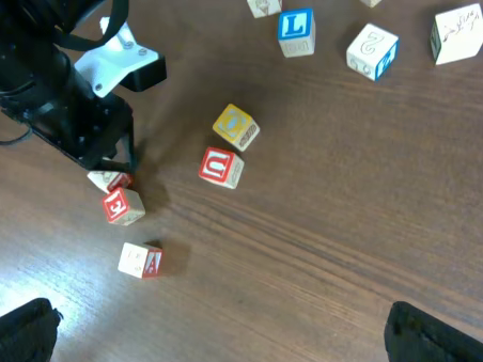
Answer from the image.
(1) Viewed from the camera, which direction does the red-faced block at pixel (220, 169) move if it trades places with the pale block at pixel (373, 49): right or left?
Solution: right
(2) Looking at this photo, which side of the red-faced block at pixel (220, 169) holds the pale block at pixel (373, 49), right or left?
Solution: right
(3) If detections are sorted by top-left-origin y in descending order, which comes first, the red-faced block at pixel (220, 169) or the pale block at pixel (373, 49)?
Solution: the red-faced block
